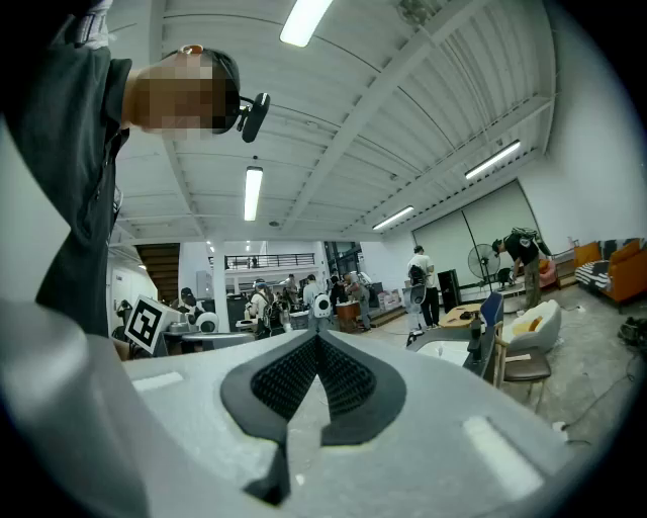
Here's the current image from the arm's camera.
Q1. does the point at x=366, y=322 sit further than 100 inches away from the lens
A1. yes

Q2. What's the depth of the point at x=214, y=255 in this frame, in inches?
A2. 123

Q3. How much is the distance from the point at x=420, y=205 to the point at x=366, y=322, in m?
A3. 3.55

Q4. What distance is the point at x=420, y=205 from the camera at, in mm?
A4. 3822

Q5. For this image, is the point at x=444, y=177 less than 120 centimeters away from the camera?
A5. no

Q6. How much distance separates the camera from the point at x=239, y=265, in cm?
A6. 455

